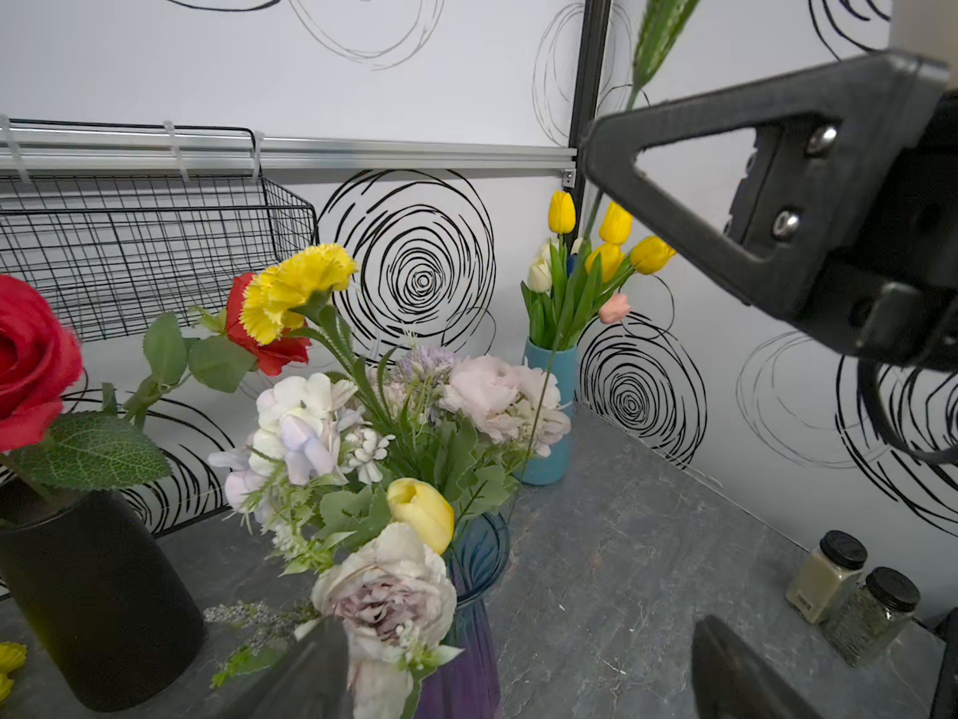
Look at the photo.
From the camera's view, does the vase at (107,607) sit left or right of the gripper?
left
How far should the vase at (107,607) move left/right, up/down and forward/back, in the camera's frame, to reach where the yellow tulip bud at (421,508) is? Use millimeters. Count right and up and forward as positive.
(+286, +110, -132)
